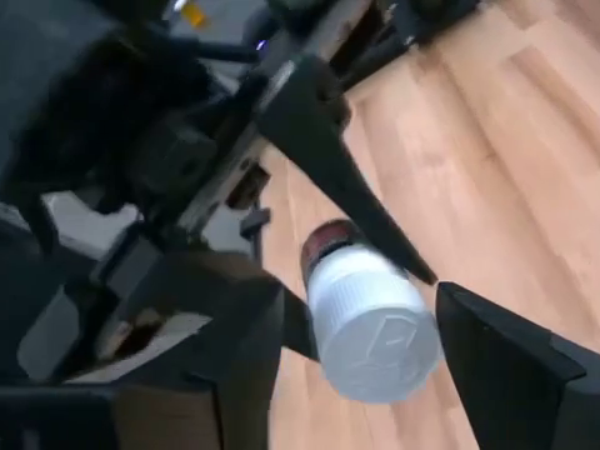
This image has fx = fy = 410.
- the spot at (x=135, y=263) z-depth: 0.14 metres
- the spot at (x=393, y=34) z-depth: 0.62 metres
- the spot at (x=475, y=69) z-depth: 0.50 metres
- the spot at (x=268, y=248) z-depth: 0.59 metres
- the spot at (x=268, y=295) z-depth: 0.10 metres
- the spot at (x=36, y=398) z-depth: 0.04 metres
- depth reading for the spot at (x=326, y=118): 0.13 metres
